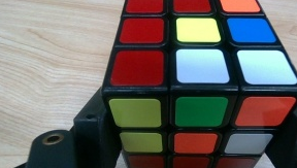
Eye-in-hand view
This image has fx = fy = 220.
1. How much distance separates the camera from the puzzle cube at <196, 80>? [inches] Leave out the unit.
2.2
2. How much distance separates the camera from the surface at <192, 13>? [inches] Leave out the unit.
3.1
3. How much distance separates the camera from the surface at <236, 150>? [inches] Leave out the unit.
3.1
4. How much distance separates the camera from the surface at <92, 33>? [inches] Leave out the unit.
7.7
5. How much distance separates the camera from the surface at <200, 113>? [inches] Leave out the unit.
2.5
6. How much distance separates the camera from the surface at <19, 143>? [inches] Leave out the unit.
5.3
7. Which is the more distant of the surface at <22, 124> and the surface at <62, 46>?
surface at <62, 46>
